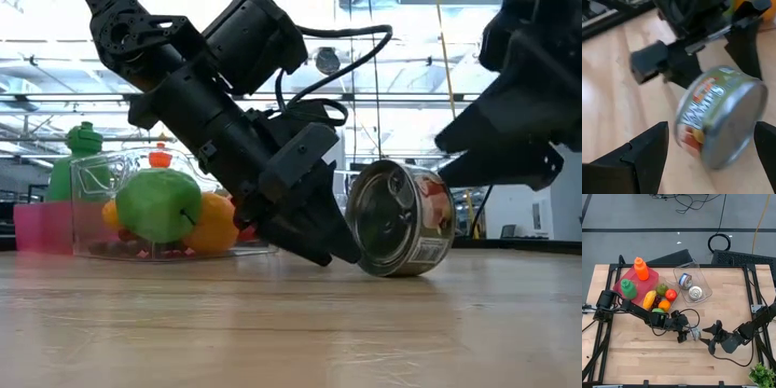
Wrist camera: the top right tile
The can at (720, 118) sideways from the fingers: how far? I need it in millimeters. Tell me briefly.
Just about 7 mm to the right.

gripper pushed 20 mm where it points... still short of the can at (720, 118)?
no

